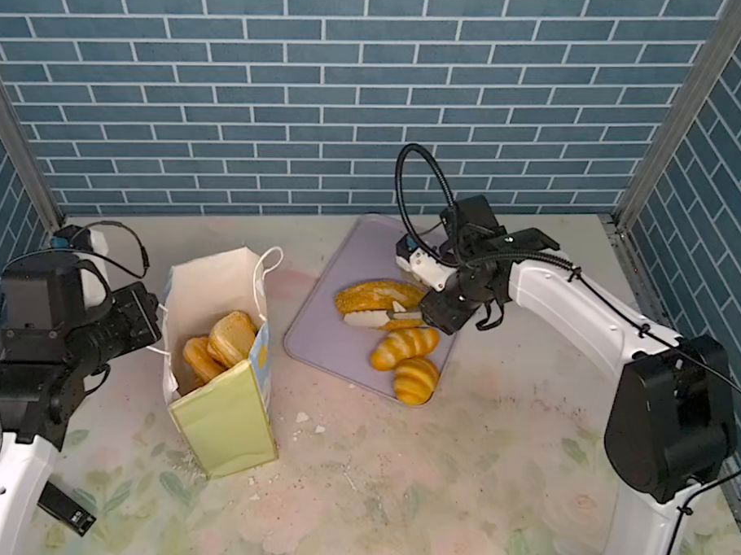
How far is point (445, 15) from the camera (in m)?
0.950
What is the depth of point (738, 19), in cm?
94.0
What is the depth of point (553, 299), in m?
0.619
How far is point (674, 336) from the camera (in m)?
0.540
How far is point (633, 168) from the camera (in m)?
1.194
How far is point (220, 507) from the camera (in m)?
0.866
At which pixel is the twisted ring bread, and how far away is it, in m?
(199, 364), 0.834 m
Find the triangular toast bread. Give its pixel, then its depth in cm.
(230, 342), 82.3 cm
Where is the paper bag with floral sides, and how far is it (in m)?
(215, 322), 0.851 m
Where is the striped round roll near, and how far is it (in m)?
(415, 378), 0.951 m
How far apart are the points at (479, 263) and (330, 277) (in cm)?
47.7
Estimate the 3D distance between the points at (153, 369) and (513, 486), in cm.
55.5
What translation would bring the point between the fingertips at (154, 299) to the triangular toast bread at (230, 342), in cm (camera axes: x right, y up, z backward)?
8.1, -6.3, -8.5
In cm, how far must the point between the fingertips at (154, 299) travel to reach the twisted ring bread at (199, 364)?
14.0
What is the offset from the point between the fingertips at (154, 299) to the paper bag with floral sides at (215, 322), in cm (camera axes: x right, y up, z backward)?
5.6, -3.9, -11.3
